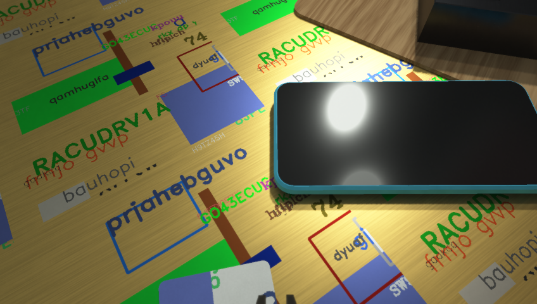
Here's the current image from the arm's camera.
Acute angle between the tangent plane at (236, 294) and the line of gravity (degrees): 90
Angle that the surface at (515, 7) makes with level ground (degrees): 0
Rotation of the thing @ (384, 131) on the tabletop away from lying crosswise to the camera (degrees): 0
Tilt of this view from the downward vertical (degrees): 31
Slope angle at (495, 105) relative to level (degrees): 0
